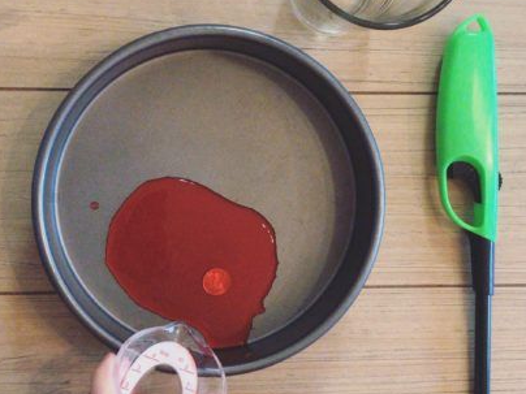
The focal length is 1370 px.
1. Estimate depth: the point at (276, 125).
about 86.0 cm
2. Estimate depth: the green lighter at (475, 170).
about 87.4 cm
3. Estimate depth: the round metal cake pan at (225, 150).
about 85.4 cm
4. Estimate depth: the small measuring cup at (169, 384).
about 80.8 cm
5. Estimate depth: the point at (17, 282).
about 85.9 cm
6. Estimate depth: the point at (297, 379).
about 87.9 cm
